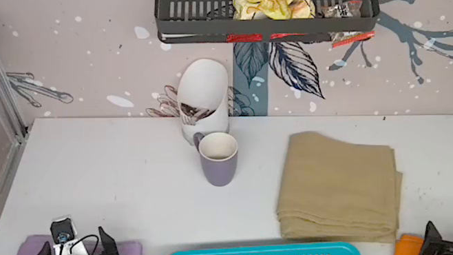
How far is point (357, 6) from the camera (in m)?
0.933
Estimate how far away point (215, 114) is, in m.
1.096
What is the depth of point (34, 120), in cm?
125.3
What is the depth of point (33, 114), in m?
1.253
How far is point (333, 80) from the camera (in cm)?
121.3
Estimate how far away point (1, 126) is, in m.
1.230
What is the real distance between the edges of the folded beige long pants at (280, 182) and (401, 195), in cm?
25.5
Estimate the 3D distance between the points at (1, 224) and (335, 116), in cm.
81.3
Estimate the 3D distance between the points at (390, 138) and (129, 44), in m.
0.658
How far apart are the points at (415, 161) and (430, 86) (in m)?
0.197
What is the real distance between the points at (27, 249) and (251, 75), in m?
0.629
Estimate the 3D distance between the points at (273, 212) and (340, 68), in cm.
38.8
